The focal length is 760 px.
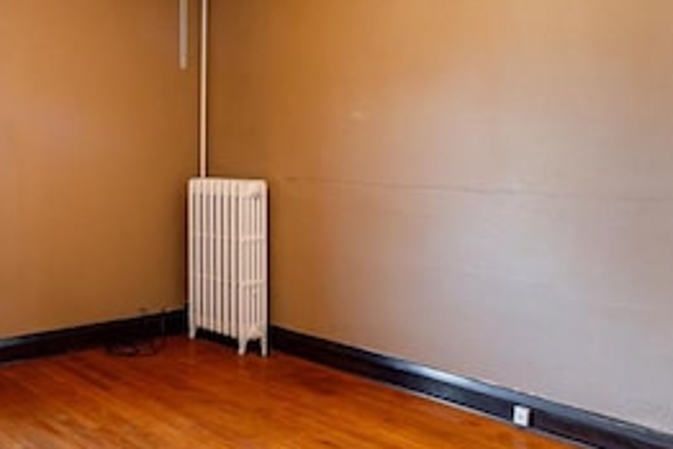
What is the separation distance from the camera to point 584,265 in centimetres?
350

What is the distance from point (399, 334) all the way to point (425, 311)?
8.3 inches

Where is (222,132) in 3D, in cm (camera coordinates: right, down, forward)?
(-77, -61, 498)

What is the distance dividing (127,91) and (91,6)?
570 millimetres

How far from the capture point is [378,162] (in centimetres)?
416

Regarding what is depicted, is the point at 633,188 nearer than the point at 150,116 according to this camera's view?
Yes

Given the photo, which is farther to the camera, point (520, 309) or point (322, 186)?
point (322, 186)

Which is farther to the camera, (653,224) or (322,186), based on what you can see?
(322,186)

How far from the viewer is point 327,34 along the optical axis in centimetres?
432

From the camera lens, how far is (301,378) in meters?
4.21

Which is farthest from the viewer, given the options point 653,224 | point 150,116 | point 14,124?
point 150,116

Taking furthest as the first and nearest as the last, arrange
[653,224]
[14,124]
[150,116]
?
[150,116] → [14,124] → [653,224]

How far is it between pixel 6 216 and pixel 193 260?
124 cm

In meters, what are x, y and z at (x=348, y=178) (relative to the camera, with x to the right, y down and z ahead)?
(0.04, -0.26, 4.31)

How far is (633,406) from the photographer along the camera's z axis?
3417 millimetres

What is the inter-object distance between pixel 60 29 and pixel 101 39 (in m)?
0.29

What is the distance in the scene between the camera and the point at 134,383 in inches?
155

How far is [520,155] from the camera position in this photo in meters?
3.65

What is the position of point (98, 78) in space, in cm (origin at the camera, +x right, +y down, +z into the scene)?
(-145, -89, 442)

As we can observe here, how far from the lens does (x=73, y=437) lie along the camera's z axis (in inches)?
126

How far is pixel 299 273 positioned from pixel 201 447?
5.15 feet

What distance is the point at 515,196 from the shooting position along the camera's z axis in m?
3.68

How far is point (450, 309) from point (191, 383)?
1357mm
